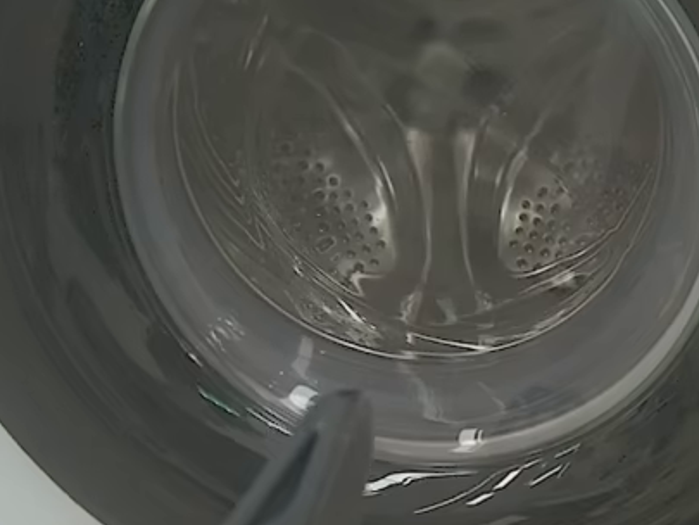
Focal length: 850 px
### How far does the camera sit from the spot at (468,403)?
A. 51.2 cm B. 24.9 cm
A. 51.2 cm

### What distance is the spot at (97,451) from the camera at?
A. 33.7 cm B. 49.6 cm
B. 49.6 cm

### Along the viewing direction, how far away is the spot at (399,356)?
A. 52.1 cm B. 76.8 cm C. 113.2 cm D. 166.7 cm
A. 52.1 cm

